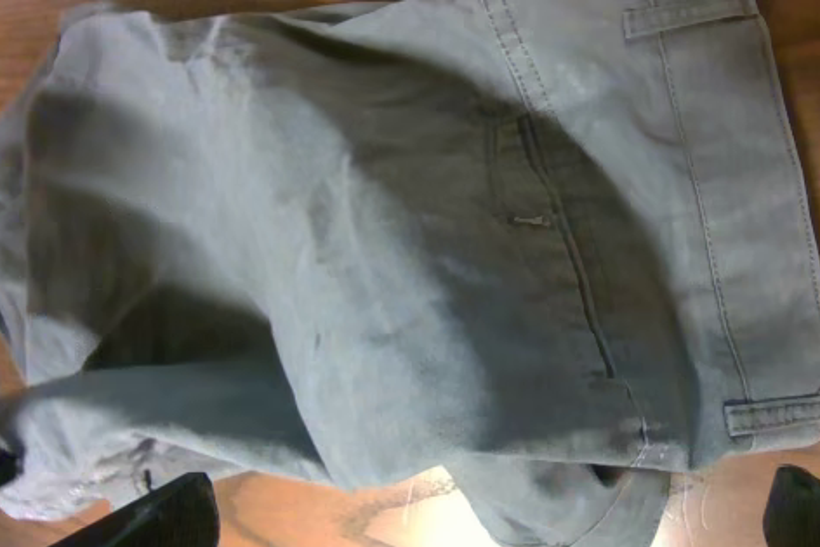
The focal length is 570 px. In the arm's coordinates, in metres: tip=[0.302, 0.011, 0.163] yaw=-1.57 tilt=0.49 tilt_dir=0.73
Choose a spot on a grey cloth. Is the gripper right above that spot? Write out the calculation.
Grey cloth: pixel (381, 242)
Going straight down, the gripper lands at: (574, 408)
Error right in the picture ~ -0.061 m
Error up in the picture ~ 0.050 m
Picture right, in the arm's axes = (cos(yaw), sin(yaw)) = (cos(-1.57), sin(-1.57)) = (0.001, -1.000)
Picture up, in the arm's axes = (-sin(yaw), cos(yaw)) = (1.000, 0.001)
Move = error right * picture right + error up * picture up = -0.061 * (0.001, -1.000) + 0.050 * (1.000, 0.001) = (0.050, 0.061) m
New position = tip + move = (0.302, 0.011) + (0.050, 0.061) = (0.352, 0.072) m
Distance to move = sqrt(0.050**2 + 0.061**2) = 0.079 m
Lined up (within 0.02 m)? 0.079 >= 0.02, so no
